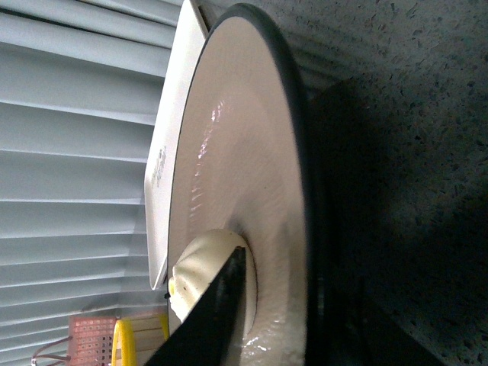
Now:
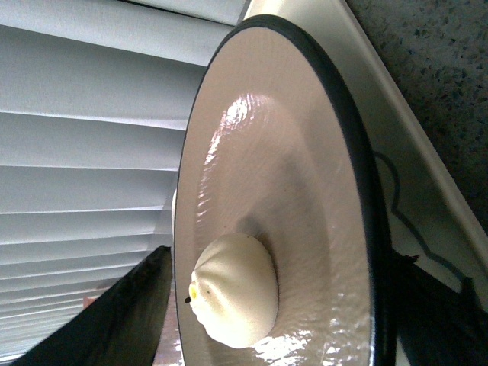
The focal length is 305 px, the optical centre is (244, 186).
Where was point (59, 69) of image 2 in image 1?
[72, 72]
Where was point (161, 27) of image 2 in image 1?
[132, 41]
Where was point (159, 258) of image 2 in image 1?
on the gripper
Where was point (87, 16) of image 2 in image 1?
[93, 35]
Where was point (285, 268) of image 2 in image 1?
moved
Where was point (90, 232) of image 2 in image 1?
[80, 228]
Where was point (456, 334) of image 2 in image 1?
on the gripper
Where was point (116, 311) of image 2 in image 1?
on the gripper
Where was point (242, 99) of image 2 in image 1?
moved
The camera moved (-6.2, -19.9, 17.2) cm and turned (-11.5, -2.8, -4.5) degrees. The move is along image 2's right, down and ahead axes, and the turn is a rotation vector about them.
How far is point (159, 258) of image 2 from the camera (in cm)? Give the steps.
Same point in image 1: it moves with the camera, so can't triangulate
Estimated depth ≈ 8.9 cm
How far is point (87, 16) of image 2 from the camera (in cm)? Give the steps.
Same point in image 1: (93, 35)
Lens distortion: small
With the camera's turn undone = (93, 35) rotated by (11.5, 2.8, 4.5) degrees = (108, -59)
Disparity in y = -59 − 16 = -75 px
Pixels from centre = -59 − 186 = -245 px
Depth = (focal length × move down − pixels from centre × move ahead) ÷ disparity = (305 × (-19.9) − (-245) × 17.2) ÷ (-75) = (-6069.5 − (-4214)) ÷ (-75) = -1855.5 ÷ (-75) = 24.7 cm
